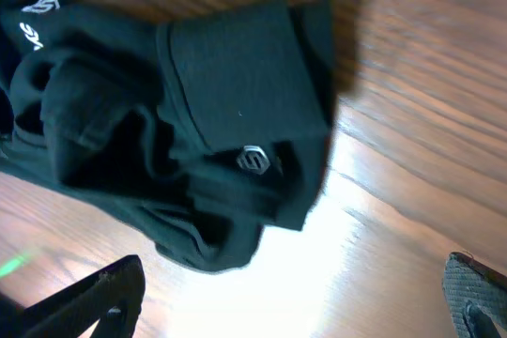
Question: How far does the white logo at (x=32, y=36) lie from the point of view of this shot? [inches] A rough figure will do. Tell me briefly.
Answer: Looks like 7in.

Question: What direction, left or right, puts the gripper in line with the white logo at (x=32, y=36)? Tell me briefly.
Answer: Should be left.

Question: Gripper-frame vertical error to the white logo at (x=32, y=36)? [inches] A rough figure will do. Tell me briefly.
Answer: 3in up in the wrist view.

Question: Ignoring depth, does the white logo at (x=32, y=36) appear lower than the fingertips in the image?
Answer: No.

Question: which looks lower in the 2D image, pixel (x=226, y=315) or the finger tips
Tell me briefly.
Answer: In the 2D image, pixel (x=226, y=315) appears lower than the finger tips.

